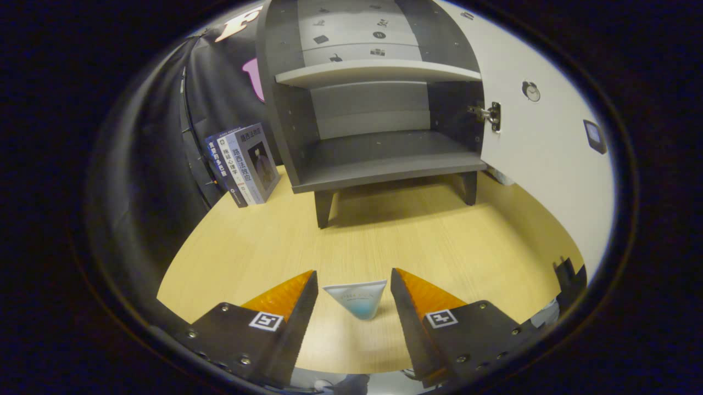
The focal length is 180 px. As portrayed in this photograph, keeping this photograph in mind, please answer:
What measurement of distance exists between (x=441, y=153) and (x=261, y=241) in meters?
0.44

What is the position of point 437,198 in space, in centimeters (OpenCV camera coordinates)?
(19.2, -1.6, 39.8)

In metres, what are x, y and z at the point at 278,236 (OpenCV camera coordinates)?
(-0.168, 0.079, 0.357)

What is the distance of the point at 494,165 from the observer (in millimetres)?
259

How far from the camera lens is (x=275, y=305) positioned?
0.269ft

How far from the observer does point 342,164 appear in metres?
0.33

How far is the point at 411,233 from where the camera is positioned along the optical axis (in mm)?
321

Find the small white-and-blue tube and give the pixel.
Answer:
(356,298)

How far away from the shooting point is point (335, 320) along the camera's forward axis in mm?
198

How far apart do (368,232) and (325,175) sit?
5.72 inches

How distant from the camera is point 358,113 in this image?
0.49 m

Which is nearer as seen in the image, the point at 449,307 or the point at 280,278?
the point at 449,307

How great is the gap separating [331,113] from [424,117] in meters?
0.30

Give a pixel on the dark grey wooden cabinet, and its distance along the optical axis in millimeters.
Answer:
(379, 109), 483 millimeters

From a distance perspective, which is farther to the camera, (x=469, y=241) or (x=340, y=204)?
(x=340, y=204)

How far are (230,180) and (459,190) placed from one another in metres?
0.63

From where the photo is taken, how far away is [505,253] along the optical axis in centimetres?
23.5

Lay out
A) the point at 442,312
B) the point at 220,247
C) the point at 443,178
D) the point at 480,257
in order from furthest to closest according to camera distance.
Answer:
the point at 443,178 > the point at 220,247 > the point at 480,257 > the point at 442,312

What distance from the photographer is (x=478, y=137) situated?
0.30 metres
